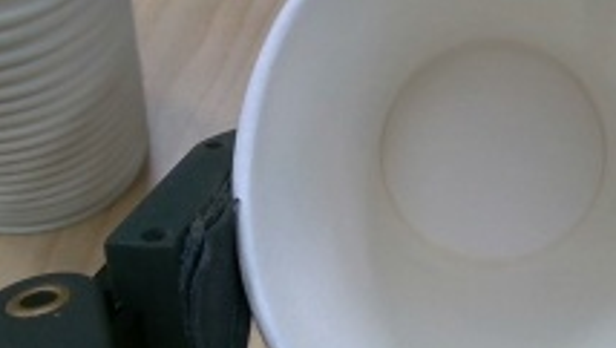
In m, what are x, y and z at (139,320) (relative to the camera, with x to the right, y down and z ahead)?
(-0.018, 0.016, 0.075)

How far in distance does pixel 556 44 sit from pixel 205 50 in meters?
0.17

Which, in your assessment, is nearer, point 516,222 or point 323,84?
point 323,84

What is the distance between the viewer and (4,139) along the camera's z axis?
0.17 meters

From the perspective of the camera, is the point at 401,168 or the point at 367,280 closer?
the point at 367,280

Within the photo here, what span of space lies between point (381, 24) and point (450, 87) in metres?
0.04

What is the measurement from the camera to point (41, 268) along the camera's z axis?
0.21 metres

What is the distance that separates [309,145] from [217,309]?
3.0 cm

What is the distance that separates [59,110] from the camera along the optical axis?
0.17 metres

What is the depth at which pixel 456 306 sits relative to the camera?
119 millimetres

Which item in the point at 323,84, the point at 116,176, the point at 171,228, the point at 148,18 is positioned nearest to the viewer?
the point at 171,228

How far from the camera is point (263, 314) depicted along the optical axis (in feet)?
0.27

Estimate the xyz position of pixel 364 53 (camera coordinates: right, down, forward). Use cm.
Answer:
(0.9, -2.0, 10.2)

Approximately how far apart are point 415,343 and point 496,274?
0.130 feet

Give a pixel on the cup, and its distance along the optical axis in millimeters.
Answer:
(513, 171), 137 millimeters

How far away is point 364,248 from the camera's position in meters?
0.12

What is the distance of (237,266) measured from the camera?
0.09 meters

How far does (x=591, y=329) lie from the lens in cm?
9.7
